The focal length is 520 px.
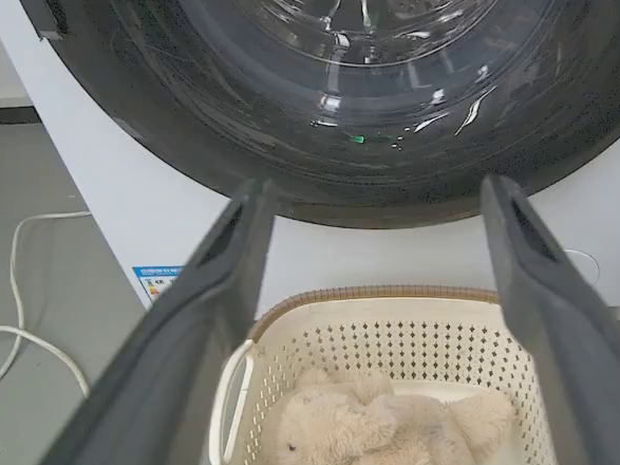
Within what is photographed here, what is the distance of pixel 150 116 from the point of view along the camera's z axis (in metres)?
0.430

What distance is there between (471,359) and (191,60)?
0.413 meters

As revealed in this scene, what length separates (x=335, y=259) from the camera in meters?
0.582

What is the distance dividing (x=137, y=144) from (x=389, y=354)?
33.9 cm

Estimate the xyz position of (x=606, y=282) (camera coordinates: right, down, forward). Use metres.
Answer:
(0.343, 0.062, 0.568)

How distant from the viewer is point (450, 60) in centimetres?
42.0

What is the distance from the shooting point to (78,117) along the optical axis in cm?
48.0

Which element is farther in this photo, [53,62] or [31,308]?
[31,308]

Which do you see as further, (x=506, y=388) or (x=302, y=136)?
(x=506, y=388)

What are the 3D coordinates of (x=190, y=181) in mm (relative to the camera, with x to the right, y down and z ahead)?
(-117, -51, 522)

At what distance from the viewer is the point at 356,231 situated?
21.56 inches

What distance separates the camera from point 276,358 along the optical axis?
1.842ft

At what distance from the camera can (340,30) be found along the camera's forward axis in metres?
0.437

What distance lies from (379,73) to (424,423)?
316mm

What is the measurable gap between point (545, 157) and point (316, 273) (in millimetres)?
296

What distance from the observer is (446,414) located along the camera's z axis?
49.6 centimetres

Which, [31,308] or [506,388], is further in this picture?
[31,308]

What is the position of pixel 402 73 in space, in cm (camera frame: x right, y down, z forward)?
(8.0, -14.1, 44.0)

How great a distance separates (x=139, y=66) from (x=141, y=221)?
206mm

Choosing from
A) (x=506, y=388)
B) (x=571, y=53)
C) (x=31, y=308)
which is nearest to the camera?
(x=571, y=53)

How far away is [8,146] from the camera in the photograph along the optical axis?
1127 mm

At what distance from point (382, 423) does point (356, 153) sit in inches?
8.86

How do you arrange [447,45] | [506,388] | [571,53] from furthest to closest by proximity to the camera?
[506,388] > [447,45] > [571,53]
